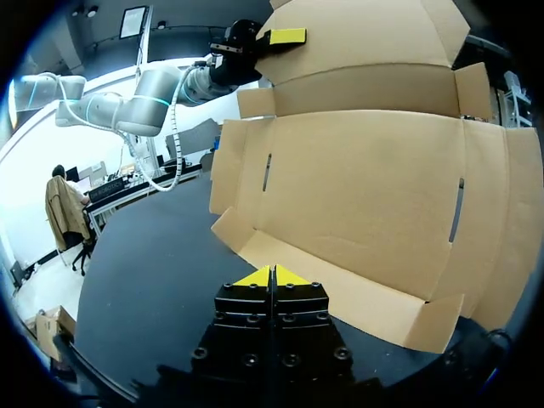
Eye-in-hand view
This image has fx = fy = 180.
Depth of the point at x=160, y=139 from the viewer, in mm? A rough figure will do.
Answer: approx. 2431 mm
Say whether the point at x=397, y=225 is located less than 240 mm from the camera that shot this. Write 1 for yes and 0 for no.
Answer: 1
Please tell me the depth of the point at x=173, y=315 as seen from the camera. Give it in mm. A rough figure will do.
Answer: approx. 113 mm
